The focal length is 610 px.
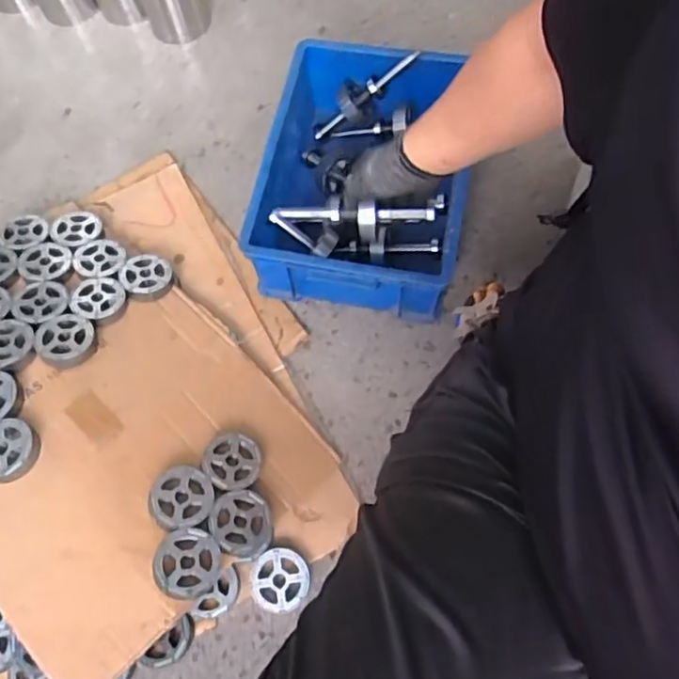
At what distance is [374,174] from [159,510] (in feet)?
1.592

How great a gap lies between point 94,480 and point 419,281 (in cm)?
48.7

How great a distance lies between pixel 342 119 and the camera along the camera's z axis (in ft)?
3.474

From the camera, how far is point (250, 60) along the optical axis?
1.182 meters

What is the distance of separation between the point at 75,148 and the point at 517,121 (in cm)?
89.7

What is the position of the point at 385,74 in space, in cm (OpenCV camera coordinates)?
(7.5, -43.2, 100.0)

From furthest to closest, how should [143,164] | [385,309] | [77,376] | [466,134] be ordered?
[143,164], [385,309], [77,376], [466,134]

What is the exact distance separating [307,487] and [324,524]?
0.055m

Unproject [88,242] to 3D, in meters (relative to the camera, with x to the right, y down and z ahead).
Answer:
(-0.399, -0.155, 0.974)

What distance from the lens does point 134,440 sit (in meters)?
0.801

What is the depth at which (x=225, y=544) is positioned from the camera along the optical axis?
2.474 feet

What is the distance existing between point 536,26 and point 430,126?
17.8 cm

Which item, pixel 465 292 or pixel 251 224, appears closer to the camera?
pixel 251 224

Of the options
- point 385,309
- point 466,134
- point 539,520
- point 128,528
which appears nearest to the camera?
point 539,520

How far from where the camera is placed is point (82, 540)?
2.401 feet

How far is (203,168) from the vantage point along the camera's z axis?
3.603 feet

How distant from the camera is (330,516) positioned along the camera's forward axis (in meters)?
0.845

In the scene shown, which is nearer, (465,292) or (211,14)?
(465,292)

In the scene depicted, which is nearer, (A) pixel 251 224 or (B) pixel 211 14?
(A) pixel 251 224

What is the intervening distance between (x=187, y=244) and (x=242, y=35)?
1.608 ft

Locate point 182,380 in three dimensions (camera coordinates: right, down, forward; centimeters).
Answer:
(-22.1, 5.8, 86.3)

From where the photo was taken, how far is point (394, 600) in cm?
38.1

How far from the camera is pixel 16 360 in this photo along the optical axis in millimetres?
841
